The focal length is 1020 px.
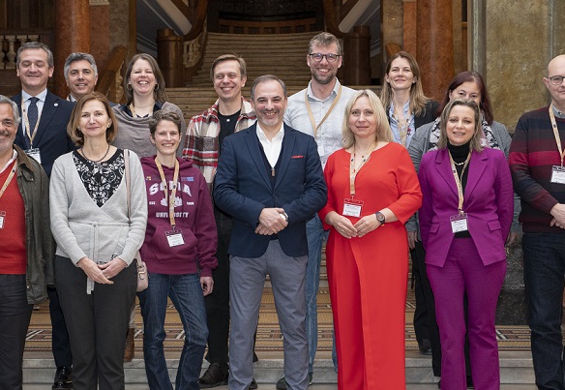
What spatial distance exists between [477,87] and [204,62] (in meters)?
14.7

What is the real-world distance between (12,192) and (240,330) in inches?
49.1

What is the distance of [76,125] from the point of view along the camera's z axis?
464 cm

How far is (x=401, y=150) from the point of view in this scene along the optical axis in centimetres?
490

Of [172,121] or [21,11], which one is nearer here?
[172,121]

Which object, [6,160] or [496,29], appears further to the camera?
[496,29]

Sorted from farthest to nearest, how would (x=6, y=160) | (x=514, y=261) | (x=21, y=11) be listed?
(x=21, y=11) > (x=514, y=261) > (x=6, y=160)

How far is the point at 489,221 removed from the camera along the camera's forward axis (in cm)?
486

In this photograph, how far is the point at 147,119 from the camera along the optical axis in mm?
5240

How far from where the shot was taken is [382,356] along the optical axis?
15.9 ft

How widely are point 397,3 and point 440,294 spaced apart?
11657 mm

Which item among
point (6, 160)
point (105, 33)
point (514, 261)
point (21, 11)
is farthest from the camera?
point (21, 11)

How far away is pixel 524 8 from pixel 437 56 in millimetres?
6567

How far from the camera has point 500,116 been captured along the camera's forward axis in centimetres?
717

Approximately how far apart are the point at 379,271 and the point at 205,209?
0.89m

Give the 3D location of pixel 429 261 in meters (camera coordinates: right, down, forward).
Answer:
(0.70, 0.32, 4.91)

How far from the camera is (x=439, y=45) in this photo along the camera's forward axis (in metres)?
13.7

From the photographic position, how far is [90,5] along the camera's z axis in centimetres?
1607

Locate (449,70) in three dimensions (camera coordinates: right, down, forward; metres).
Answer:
(2.17, -1.62, 13.57)

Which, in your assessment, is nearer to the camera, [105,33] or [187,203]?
[187,203]

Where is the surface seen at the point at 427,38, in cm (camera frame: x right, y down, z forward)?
(191, -207, 1381)

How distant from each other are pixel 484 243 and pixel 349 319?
2.38ft

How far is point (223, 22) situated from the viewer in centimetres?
2288
